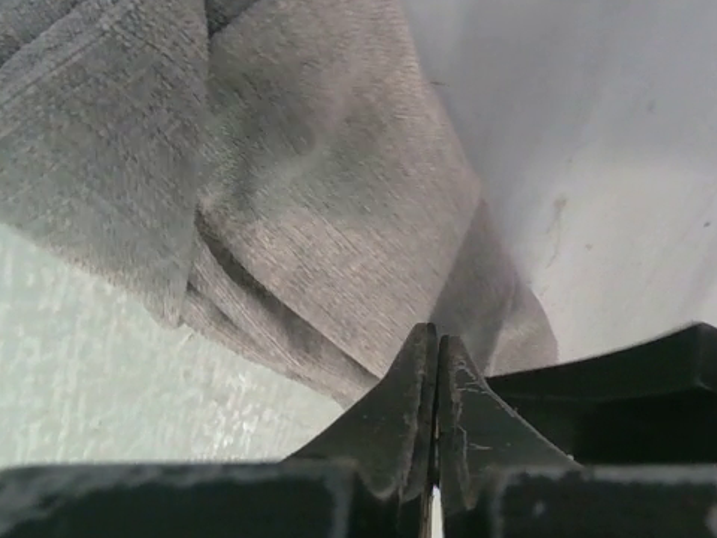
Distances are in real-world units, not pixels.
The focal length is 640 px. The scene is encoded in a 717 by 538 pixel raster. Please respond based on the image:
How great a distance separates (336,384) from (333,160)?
7.1 centimetres

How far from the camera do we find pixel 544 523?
3.1cm

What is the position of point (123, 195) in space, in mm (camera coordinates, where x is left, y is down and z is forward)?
(42, -13, 122)

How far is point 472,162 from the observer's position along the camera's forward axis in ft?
0.736

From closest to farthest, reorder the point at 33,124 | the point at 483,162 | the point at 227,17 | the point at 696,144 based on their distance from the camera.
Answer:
the point at 33,124, the point at 227,17, the point at 483,162, the point at 696,144

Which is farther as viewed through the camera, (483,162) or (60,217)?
(483,162)

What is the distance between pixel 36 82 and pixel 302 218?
0.069 meters

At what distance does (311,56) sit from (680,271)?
0.412 m

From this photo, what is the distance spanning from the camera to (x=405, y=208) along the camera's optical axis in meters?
0.185

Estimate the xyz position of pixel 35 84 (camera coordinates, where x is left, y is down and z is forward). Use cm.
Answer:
(4.9, -2.8, 10.6)

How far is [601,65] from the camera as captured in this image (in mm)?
247

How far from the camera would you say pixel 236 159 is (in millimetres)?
146

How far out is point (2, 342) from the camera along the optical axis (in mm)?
150

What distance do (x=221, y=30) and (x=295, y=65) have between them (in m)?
0.018

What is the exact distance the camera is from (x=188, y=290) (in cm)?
15.3

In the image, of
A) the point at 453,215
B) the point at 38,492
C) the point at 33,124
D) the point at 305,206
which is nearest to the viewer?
the point at 38,492

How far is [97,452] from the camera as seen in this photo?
184mm

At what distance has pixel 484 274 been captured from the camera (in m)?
0.234

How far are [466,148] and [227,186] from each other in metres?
0.100

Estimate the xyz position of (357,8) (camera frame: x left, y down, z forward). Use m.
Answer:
(0.000, -0.059, 0.146)

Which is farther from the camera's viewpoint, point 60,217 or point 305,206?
point 305,206

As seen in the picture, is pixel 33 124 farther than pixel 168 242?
No

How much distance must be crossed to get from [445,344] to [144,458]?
4.36 inches
